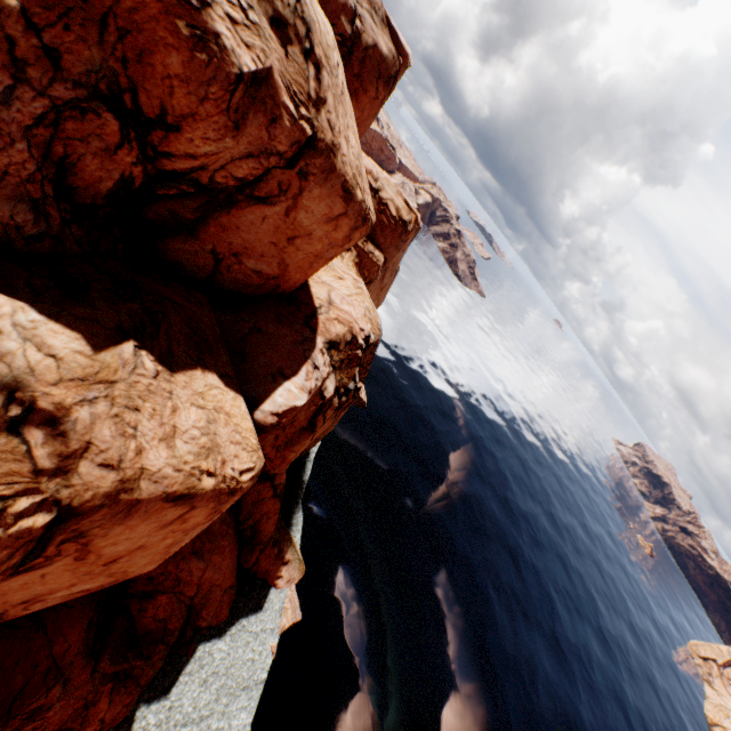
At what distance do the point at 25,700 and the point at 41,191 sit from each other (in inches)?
746

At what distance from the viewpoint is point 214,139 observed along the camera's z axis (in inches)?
490

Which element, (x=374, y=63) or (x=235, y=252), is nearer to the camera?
(x=235, y=252)

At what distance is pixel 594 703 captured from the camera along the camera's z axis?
51.3 metres

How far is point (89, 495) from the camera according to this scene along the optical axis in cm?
1040

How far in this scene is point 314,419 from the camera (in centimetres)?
2411

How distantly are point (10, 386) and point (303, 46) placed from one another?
15.2m

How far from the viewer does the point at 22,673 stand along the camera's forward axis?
579 inches

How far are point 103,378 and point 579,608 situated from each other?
8106 centimetres

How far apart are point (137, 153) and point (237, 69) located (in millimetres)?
4185

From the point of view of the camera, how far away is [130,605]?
1775cm

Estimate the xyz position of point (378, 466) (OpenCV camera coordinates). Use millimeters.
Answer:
(1609, 12385, 44781)

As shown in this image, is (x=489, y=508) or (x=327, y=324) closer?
(x=327, y=324)

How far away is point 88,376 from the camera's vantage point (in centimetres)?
1038

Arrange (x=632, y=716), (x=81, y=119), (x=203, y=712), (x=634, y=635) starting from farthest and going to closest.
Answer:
(x=634, y=635) > (x=632, y=716) > (x=203, y=712) > (x=81, y=119)

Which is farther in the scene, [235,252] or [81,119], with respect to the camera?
[235,252]

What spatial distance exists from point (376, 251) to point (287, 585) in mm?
31832

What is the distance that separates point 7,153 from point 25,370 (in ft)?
18.3

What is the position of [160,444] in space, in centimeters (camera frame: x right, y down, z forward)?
(-695, 269, 1240)

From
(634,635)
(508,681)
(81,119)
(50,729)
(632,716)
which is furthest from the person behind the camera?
(634,635)

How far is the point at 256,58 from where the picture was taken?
470 inches

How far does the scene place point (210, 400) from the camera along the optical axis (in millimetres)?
14867

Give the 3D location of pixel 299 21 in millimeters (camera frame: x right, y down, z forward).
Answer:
(-2476, -12985, 13781)
